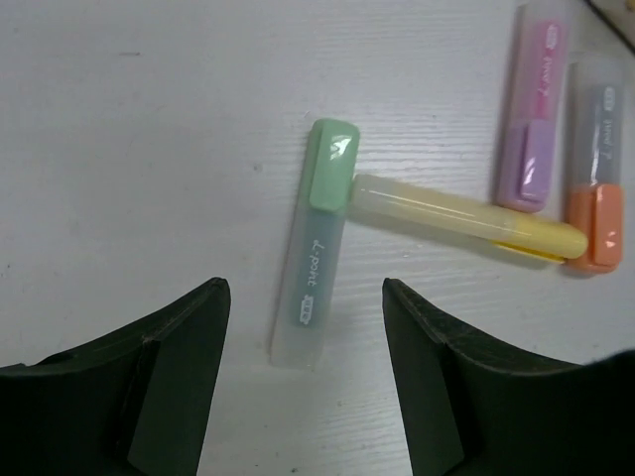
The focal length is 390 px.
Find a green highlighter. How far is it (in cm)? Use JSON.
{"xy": [333, 139], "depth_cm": 18.8}
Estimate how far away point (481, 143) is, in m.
0.21
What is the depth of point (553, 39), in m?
0.20
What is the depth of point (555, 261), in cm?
19.6
